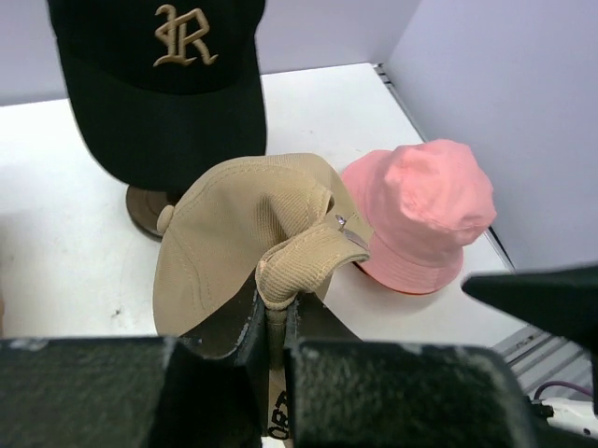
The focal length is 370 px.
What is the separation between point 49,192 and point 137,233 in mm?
152

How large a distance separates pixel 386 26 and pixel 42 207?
0.794 meters

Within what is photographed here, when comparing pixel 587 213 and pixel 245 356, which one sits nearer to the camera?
pixel 245 356

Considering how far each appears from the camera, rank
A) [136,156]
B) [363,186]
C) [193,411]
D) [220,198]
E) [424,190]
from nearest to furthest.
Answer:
[193,411] < [220,198] < [136,156] < [424,190] < [363,186]

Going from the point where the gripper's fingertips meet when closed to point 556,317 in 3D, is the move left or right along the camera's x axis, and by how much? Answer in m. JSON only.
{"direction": "right", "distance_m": 0.144}

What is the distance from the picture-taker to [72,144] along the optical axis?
61.9cm

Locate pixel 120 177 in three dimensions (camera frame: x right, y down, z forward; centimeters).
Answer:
(-14.0, -4.0, 28.9)

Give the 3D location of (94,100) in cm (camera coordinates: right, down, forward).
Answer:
(-15.6, -9.9, 28.1)

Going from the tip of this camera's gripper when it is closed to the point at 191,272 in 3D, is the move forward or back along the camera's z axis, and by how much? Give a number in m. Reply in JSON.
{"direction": "forward", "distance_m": 0.027}

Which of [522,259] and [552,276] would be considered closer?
[552,276]

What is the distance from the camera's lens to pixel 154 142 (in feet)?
0.950

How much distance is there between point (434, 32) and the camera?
0.810 meters

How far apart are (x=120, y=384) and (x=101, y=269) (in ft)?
1.911

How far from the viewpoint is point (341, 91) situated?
2.802 feet

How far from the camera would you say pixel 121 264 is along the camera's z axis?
1.815 feet

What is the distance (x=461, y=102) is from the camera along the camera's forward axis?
79.8cm

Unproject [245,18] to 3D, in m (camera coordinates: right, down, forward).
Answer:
(-0.040, -0.163, 0.283)

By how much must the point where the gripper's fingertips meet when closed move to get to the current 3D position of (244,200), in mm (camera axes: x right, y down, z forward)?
(-17, -29, 1)

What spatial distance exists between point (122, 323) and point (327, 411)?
0.561 m

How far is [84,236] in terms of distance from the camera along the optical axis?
557 mm

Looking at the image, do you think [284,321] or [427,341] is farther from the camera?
[427,341]

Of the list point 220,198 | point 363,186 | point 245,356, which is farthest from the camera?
point 363,186

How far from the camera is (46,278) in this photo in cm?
51.8

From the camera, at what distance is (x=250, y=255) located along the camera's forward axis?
156mm

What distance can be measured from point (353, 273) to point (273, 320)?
0.566 m

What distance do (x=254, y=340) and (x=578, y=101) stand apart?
751 millimetres

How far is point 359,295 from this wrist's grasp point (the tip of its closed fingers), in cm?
50.7
